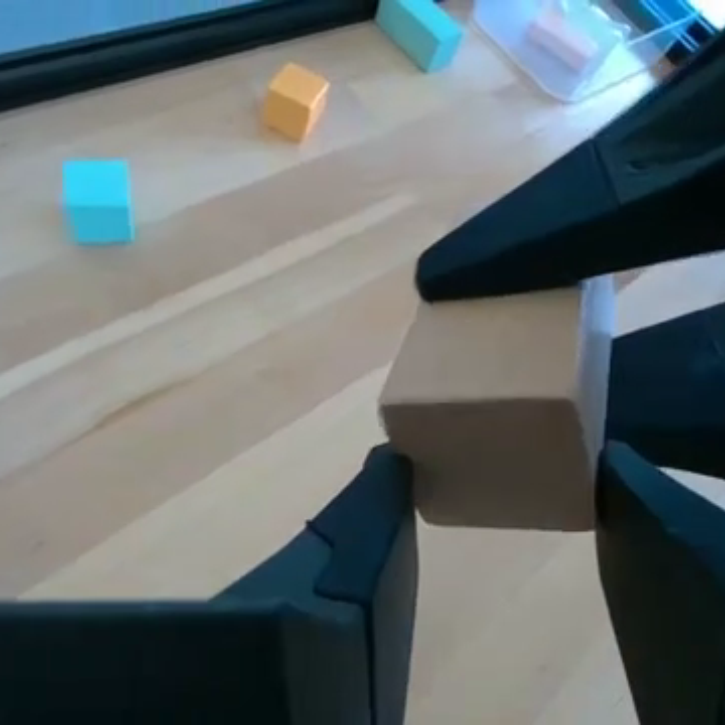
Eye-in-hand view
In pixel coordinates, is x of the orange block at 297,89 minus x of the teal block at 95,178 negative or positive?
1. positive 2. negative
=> 1
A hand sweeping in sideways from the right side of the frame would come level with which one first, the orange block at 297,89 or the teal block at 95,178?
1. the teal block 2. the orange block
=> 2
